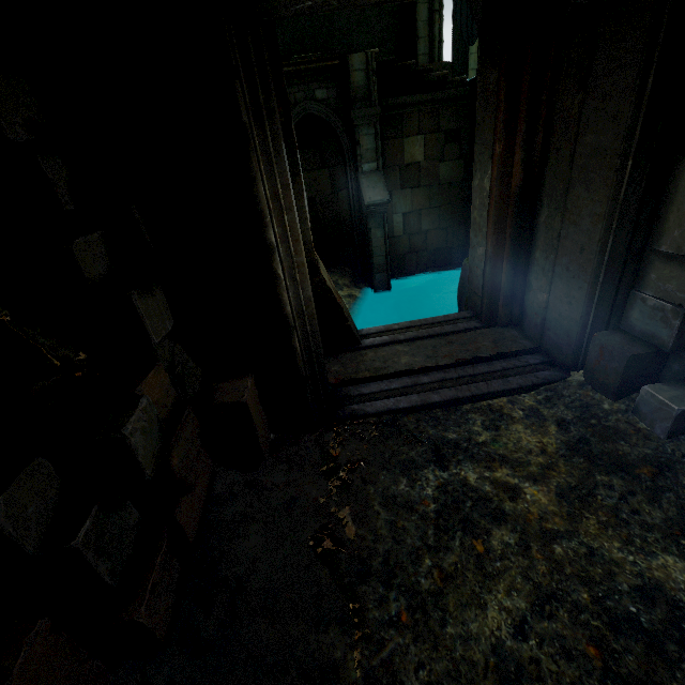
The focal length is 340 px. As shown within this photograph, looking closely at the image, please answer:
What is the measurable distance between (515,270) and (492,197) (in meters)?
0.87

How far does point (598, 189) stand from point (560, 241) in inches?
23.3

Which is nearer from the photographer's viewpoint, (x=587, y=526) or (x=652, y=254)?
(x=587, y=526)

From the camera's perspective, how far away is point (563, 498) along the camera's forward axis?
2422 mm

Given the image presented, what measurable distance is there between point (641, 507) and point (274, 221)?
3158mm

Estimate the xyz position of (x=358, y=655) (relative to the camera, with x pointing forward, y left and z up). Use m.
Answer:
(1.80, -0.08, -1.65)

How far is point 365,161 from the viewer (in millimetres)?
9430

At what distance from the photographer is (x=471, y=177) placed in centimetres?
1020

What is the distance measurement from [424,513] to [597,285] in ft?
8.11

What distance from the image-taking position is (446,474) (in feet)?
8.86

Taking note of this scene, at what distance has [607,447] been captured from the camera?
2.69 m

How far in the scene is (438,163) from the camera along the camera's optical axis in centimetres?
1014

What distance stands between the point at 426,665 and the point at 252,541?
126 cm

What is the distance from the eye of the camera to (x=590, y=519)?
227cm

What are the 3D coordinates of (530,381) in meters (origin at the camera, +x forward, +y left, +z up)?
(3.45, -1.89, -0.39)

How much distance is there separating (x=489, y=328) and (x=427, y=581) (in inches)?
132

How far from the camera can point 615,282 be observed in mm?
2922

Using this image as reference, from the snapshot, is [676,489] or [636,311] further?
[636,311]

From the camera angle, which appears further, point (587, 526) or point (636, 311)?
point (636, 311)

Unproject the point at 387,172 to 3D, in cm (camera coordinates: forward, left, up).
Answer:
(1012, -134, 501)

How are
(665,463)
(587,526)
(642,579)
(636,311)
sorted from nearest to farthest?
(642,579) → (587,526) → (665,463) → (636,311)

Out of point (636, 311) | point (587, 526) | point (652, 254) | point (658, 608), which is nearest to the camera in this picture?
point (658, 608)

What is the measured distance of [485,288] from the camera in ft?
14.3
